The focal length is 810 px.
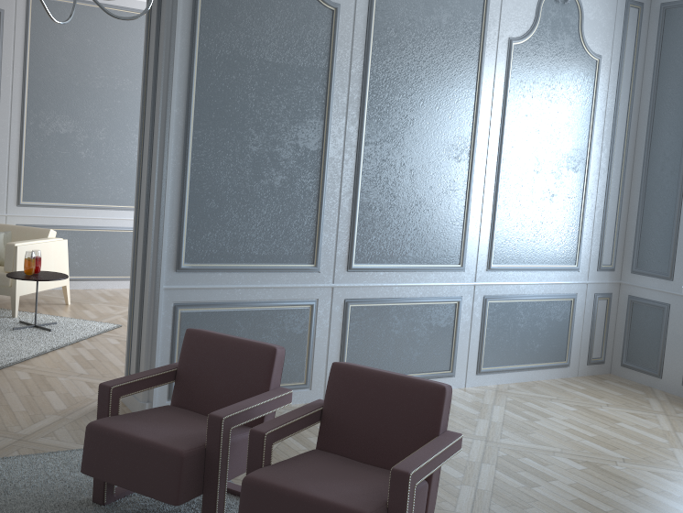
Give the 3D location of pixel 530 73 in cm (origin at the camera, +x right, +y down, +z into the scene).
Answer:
(118, -114, 506)

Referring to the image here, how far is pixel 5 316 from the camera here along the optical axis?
6.02 m

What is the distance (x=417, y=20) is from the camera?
457cm

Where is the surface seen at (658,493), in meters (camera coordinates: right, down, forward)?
(1.41, 1.05, 3.65)

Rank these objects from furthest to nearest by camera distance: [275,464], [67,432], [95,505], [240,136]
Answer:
[240,136] → [67,432] → [95,505] → [275,464]

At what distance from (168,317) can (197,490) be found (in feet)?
4.64

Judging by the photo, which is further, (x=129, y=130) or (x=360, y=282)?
(x=129, y=130)

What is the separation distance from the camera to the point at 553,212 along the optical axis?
5327mm

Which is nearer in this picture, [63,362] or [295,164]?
[295,164]

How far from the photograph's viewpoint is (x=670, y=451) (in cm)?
424

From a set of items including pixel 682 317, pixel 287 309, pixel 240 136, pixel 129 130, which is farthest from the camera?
pixel 129 130

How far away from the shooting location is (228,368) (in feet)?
10.4

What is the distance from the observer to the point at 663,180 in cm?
545

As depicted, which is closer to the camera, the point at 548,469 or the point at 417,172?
the point at 548,469

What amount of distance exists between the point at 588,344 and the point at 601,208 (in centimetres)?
95

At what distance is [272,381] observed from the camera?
3.10 meters

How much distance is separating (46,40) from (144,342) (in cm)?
404

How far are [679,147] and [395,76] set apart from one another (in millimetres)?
2103

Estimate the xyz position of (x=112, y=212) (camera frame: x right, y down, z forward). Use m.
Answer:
(-2.12, -0.40, 7.47)

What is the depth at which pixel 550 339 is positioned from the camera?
5472mm

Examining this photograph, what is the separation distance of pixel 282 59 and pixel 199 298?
4.27ft

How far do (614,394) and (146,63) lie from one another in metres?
3.53

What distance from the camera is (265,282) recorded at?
4.30 m
